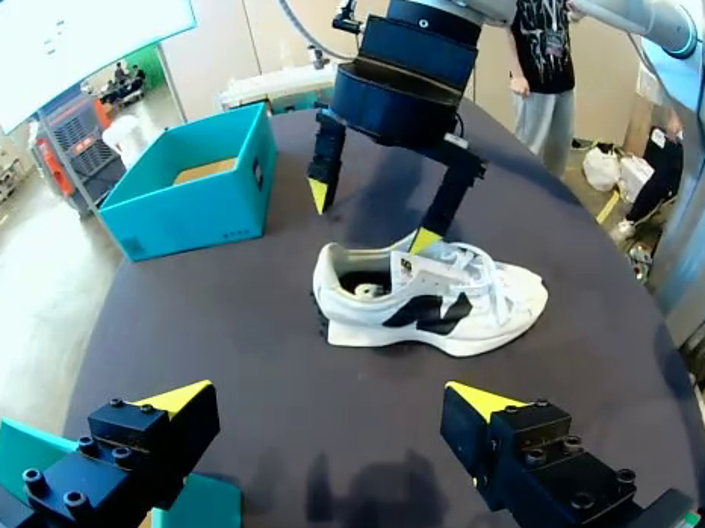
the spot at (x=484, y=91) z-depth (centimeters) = 196
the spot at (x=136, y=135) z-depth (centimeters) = 221
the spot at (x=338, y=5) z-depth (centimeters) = 166
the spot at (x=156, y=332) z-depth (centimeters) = 43
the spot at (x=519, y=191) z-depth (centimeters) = 57
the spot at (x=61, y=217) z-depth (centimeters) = 263
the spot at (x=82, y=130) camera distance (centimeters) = 199
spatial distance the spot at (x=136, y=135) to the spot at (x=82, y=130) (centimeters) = 64
